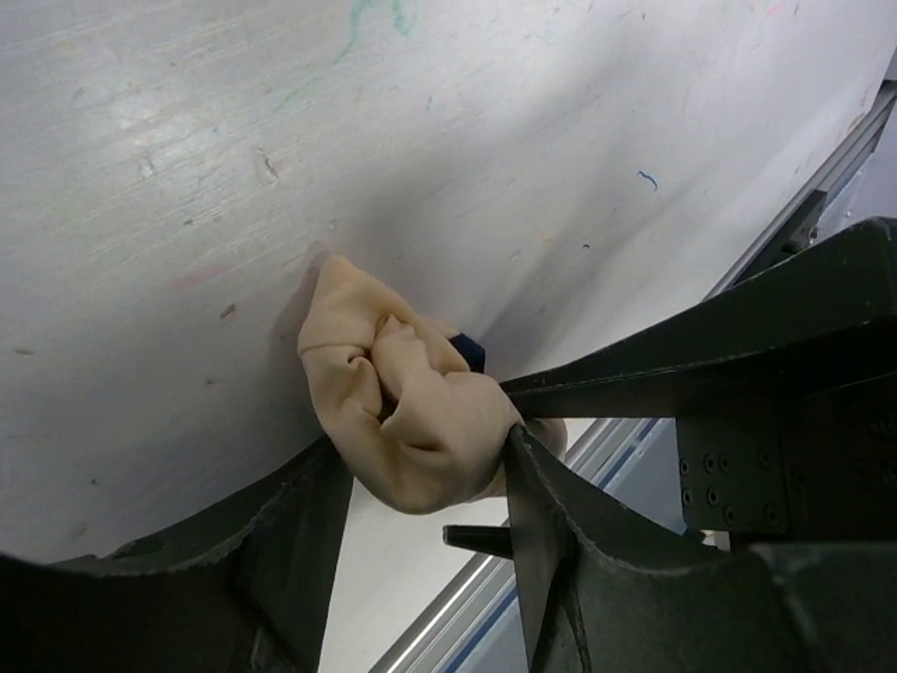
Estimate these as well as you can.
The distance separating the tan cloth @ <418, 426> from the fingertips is 3.3 centimetres.
